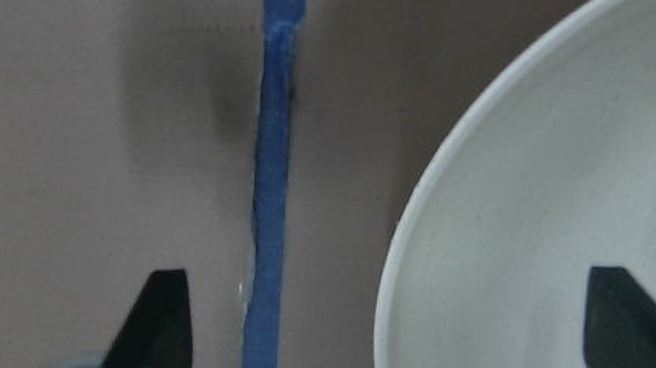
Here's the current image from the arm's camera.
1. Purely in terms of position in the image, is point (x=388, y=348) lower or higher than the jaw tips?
lower
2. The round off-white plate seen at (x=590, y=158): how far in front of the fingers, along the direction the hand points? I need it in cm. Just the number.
3.5
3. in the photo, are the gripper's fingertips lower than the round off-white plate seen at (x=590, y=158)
yes
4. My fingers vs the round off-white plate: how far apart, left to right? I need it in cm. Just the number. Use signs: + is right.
+5.4
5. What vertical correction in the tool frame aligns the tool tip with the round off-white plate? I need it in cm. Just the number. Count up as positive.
+2.2
